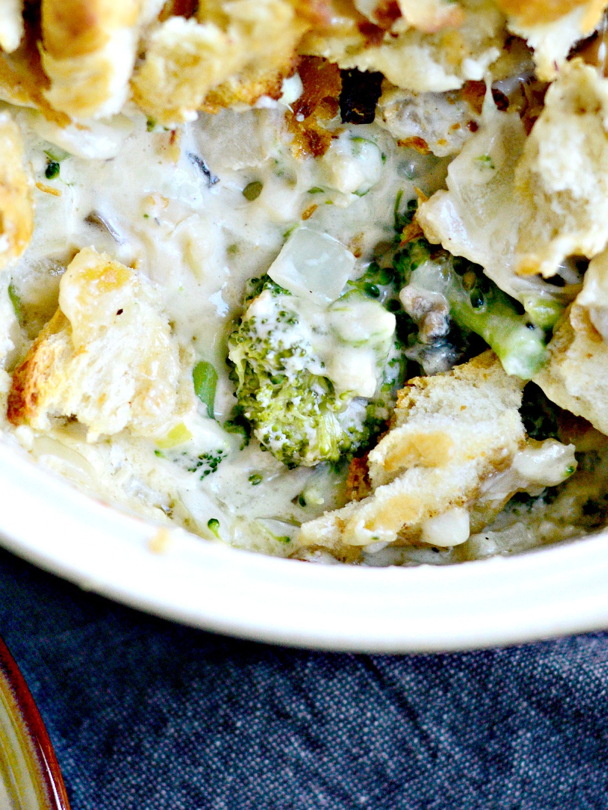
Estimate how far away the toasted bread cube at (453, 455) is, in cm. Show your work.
Opposite edges: (297, 540), (520, 403)
Physical span: about 4.9 cm
Span in pixels = sqrt((520 - 297)^2 + (540 - 403)^2) = 262 px
Focal length: about 2440 px
Distance = focal length * physical span / span in pixels = 2440 * 4.9 / 262 = 45.6 cm
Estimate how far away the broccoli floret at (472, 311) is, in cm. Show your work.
Opposite edges: (396, 265), (546, 345)
Physical span: about 3.2 cm
Span in pixels = sqrt((546 - 396)^2 + (345 - 265)^2) = 170 px
Distance = focal length * physical span / span in pixels = 2440 * 3.2 / 170 = 45.9 cm
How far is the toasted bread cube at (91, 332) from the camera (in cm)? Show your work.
Opposite edges: (91, 248), (91, 440)
Physical span: about 3.6 cm
Span in pixels = 440 - 248 = 192 px
Distance = focal length * physical span / span in pixels = 2440 * 3.6 / 192 = 45.8 cm
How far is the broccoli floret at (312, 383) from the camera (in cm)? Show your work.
Opposite edges: (287, 290), (287, 465)
Physical span: about 3.3 cm
Span in pixels = 465 - 290 = 175 px
Distance = focal length * physical span / span in pixels = 2440 * 3.3 / 175 = 46.0 cm
